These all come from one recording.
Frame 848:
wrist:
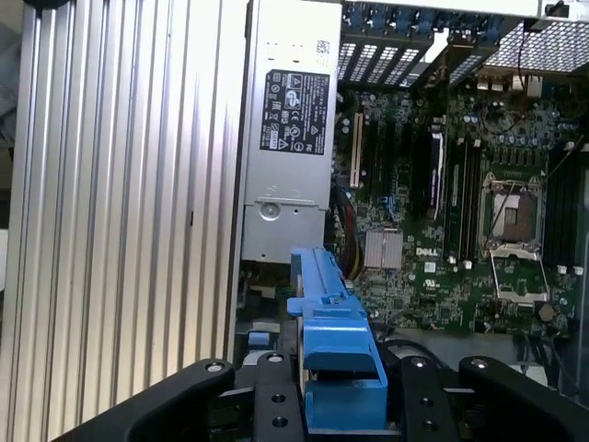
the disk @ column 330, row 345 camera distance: 10.5 cm
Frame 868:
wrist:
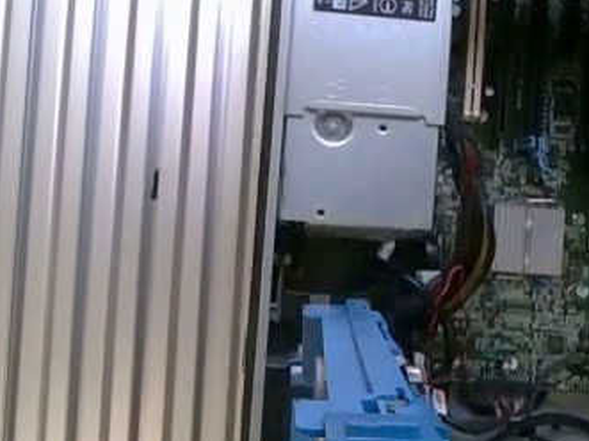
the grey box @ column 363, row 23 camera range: 29.4 cm
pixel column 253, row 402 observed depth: 28.1 cm
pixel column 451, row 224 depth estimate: 43.6 cm
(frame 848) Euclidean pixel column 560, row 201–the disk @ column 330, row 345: 46.9 cm
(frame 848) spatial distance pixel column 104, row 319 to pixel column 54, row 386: 10.2 cm
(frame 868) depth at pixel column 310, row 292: 34.7 cm
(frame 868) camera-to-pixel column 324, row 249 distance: 34.7 cm
